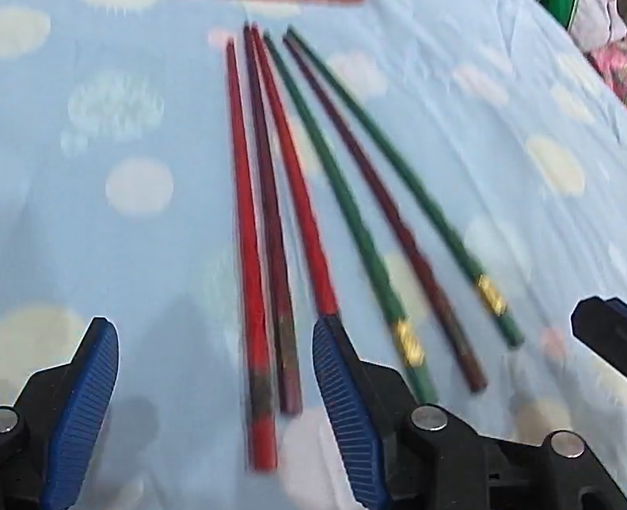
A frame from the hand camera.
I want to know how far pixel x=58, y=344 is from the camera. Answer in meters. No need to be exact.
In this image, the depth of pixel x=58, y=344 is roughly 0.16 m.

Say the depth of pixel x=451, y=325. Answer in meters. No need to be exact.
The distance between the lens and pixel x=451, y=325 is 0.22 m.

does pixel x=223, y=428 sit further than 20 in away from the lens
nope

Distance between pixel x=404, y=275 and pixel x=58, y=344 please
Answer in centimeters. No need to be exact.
The distance of pixel x=404, y=275 from pixel x=58, y=344 is about 15 cm.

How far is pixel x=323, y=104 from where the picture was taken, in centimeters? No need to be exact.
Looking through the camera, pixel x=323, y=104 is about 27 cm away.

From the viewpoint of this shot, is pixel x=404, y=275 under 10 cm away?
nope

